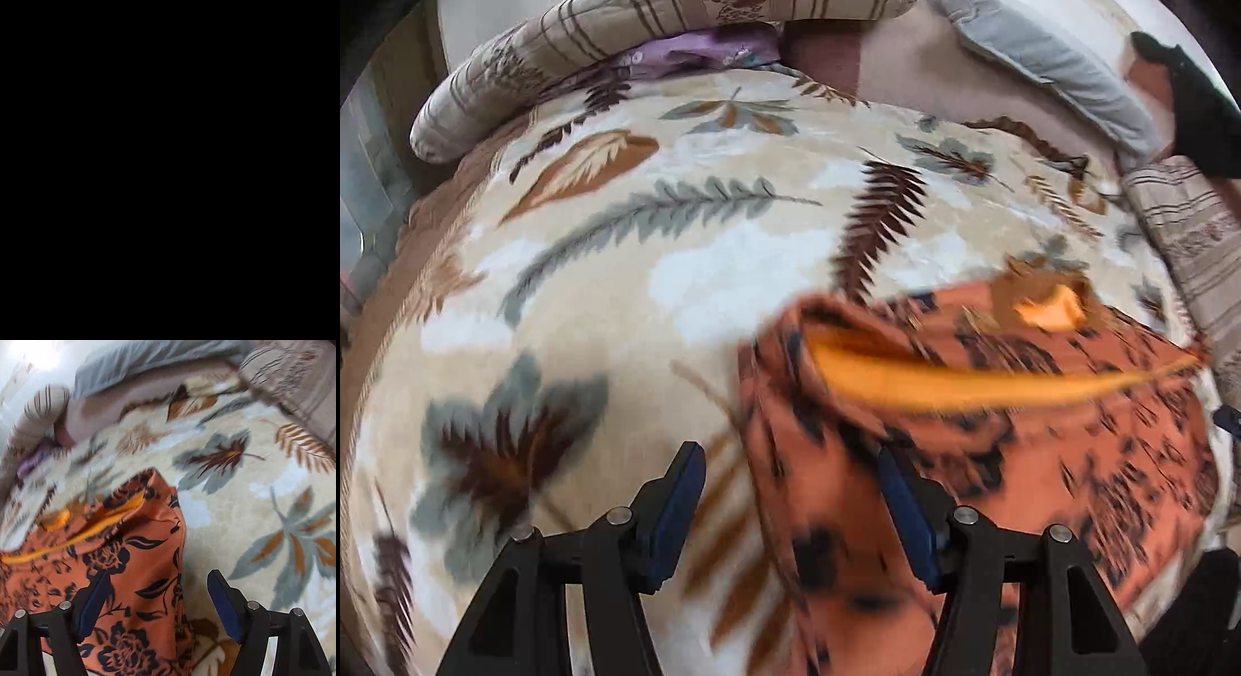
Input: how far away is the blanket at (263, 496) from the camera in this shot
A) 346 mm
B) 109 mm
C) 194 mm
Output: C
Input: How far is the blanket at (263, 496) from pixel (184, 511)?
A) 163 mm
B) 73 mm
C) 109 mm
Output: C
Input: Work out how far pixel (184, 511) is from the camera's viewpoint.
A) 491 mm
B) 224 mm
C) 152 mm
D) 332 mm
Output: B
Input: What is the distance between pixel (159, 389) and pixel (52, 406), measured point to point?
A) 105 mm
B) 193 mm
C) 357 mm
Output: C
